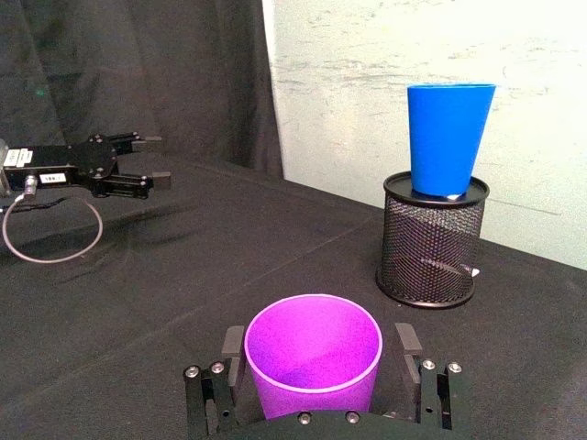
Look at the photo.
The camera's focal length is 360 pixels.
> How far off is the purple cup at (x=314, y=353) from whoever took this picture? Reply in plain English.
From the lens, the purple cup at (x=314, y=353) is about 20.7 centimetres away.
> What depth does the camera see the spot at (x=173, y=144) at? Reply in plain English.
From the lens, the spot at (x=173, y=144) is about 89.4 centimetres away.
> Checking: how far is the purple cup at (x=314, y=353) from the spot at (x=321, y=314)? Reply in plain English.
As the crow flies, the purple cup at (x=314, y=353) to the spot at (x=321, y=314) is 2.7 centimetres.
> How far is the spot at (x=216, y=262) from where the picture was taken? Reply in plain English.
Along the camera's viewing axis, the spot at (x=216, y=262) is 40.1 centimetres out.
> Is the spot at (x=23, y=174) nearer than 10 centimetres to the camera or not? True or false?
false
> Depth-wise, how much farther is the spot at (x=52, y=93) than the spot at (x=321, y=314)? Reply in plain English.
The spot at (x=52, y=93) is farther from the camera than the spot at (x=321, y=314) by 52.2 centimetres.
